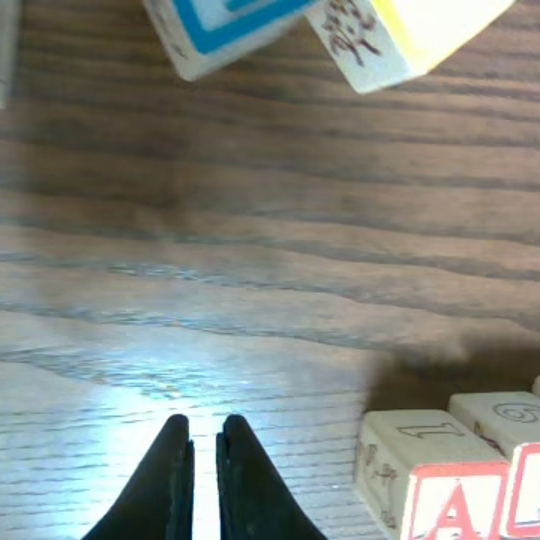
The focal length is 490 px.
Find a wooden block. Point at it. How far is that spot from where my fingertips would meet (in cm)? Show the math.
Where the fingertips would meet: pixel (196, 442), depth: about 9.5 cm
Wooden block: pixel (432, 474), depth: about 12.8 cm
Ahead = object depth - fingertip depth = 12.8 - 9.5 = 3.3 cm
Right of the fingertips: about 6.2 cm
Down from the fingertips: about 2.1 cm
Total distance = sqrt(ahead^2 + right^2 + down^2) = sqrt(3.3^2 + 6.2^2 + 2.1^2) = 7.3 cm
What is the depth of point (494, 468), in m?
0.13
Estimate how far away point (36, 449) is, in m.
0.14
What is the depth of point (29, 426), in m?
0.14
